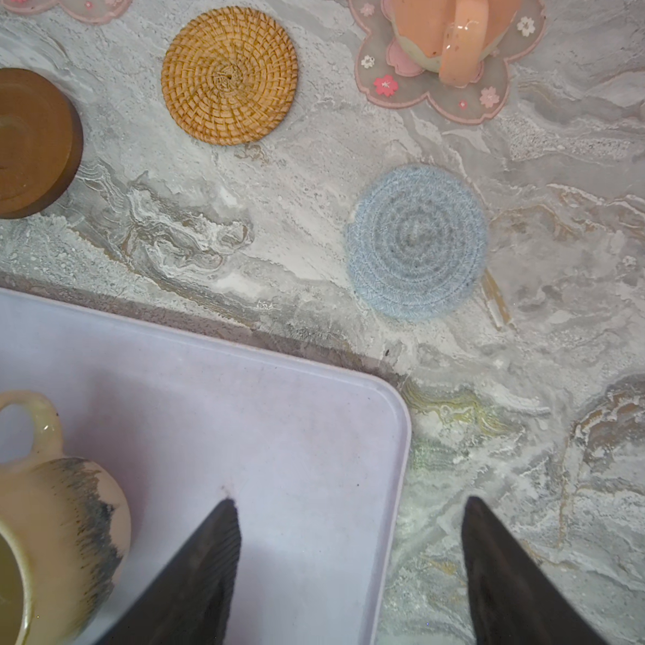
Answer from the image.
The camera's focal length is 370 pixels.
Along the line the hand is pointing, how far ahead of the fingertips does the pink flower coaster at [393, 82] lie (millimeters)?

268 millimeters

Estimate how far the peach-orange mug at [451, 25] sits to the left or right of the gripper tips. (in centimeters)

right by 5.8 centimeters

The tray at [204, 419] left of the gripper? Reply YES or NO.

YES

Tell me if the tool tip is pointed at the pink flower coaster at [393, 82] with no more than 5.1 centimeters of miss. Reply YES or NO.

NO

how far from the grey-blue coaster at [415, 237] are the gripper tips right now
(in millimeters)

209 millimeters

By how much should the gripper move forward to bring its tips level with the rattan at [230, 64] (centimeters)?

27.4 centimeters

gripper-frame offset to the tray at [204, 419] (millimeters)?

left by 102 millimeters, down by 93 millimeters, forward by 139 millimeters

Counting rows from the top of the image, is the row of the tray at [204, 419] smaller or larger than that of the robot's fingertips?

smaller

